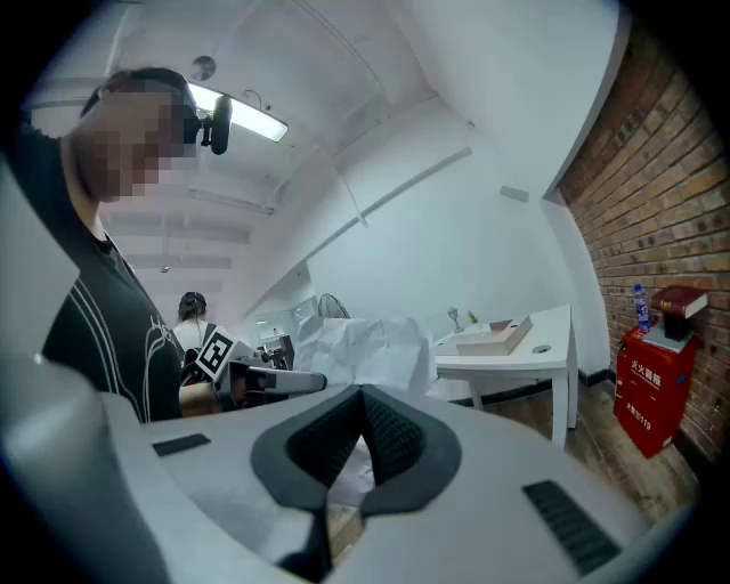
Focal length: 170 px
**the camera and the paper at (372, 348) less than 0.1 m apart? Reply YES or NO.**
NO

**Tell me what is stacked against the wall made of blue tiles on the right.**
The wall is brick, not blue tiles.

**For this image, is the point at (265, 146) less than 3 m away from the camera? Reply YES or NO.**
YES

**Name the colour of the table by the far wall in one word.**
White

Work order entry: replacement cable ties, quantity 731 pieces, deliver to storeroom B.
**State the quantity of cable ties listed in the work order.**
The work order lists 731 pieces of cable ties.

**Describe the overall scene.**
A fisheye view shows a white-walled room with a brick wall on the right and a wooden-looking floor. A person in a dark top with a device on their head stands at the left, and another person is farther back. A white table stands near the far wall, and black gripper fingers are in the foreground.

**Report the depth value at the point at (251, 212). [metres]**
2.58 m

